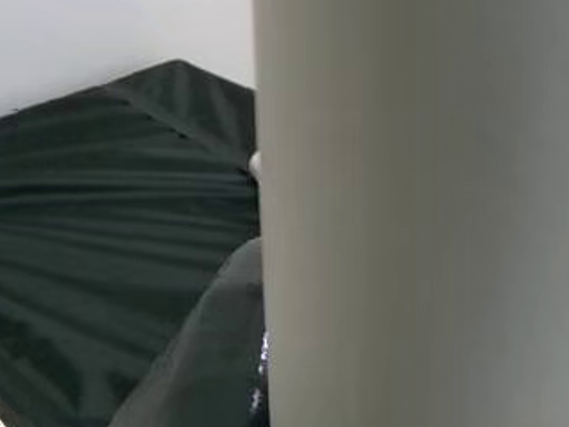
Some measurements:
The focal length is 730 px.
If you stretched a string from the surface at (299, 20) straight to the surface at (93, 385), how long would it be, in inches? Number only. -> 15.8
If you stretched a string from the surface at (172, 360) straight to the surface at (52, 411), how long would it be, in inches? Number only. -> 14.3
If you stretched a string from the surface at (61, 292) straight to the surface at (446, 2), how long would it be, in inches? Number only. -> 18.6
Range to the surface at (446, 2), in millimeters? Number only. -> 44
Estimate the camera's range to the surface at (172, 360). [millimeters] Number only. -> 72
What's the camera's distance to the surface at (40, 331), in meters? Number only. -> 0.456
